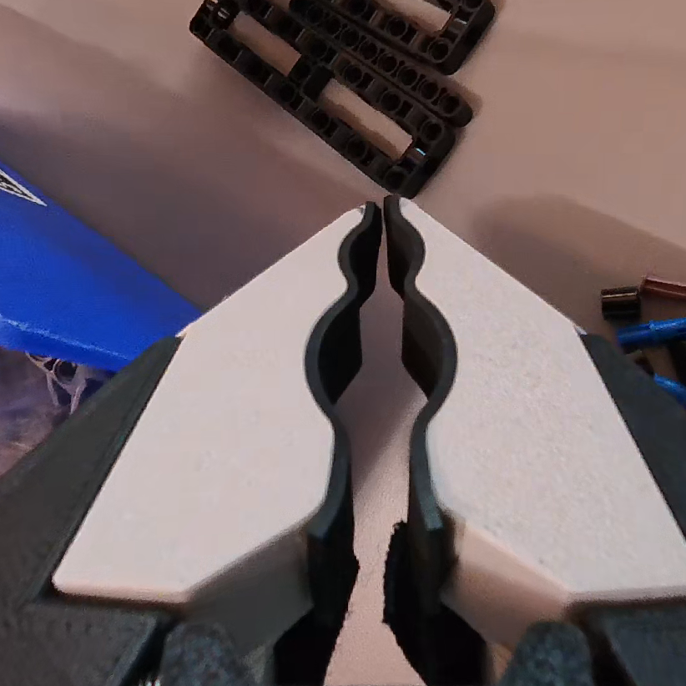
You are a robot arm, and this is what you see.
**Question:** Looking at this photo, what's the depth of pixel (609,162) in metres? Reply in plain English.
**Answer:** It's about 0.158 metres away.

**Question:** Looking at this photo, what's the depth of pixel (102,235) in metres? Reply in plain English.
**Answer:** It's about 0.240 metres away.

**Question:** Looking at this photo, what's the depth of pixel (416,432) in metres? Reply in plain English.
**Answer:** It's about 0.081 metres away.

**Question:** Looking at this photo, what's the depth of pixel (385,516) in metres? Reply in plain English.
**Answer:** It's about 0.180 metres away.

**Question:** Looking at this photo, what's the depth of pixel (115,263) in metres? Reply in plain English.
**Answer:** It's about 0.204 metres away.

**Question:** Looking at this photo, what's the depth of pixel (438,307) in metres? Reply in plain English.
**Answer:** It's about 0.100 metres away.

